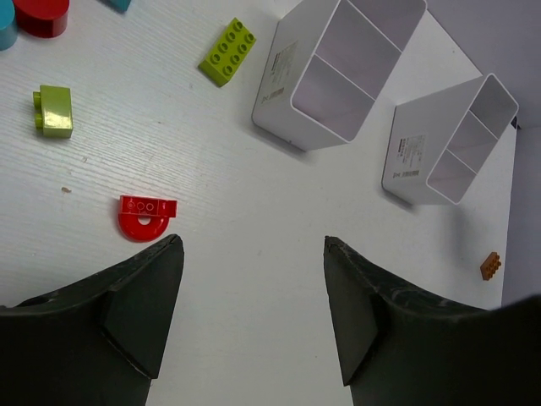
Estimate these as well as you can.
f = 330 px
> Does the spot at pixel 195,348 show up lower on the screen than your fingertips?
Yes.
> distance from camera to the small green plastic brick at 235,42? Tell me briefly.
Estimated at 13.4 in.
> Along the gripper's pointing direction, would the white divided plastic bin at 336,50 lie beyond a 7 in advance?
yes
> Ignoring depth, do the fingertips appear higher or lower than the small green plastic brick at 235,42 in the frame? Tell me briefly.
In the frame, the fingertips appear lower than the small green plastic brick at 235,42.
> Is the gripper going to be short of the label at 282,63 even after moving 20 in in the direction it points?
no
